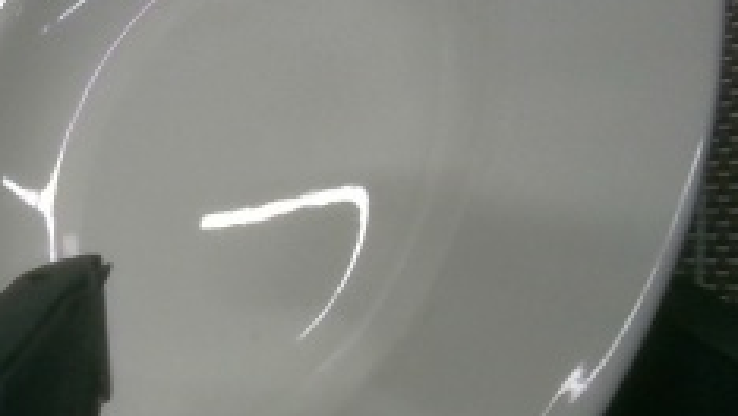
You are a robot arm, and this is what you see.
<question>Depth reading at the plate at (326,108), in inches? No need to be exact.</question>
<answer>About 6 inches.</answer>
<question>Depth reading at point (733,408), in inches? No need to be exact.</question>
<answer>About 3 inches.</answer>
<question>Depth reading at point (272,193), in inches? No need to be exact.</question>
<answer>About 6 inches.</answer>
